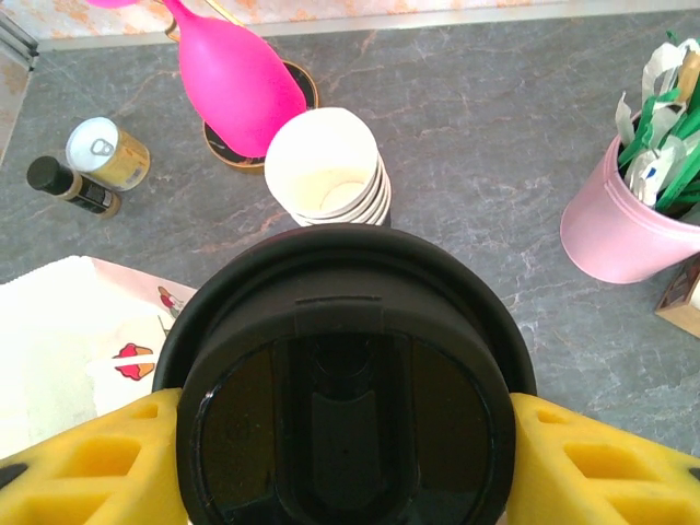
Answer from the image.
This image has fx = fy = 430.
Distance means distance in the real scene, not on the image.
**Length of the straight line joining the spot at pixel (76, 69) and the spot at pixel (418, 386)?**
It comes to 797 mm.

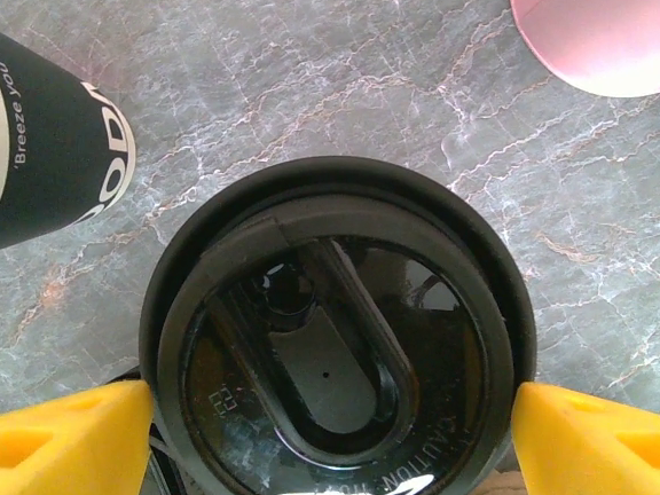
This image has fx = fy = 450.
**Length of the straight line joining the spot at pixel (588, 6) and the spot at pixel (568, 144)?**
It comes to 65 mm.

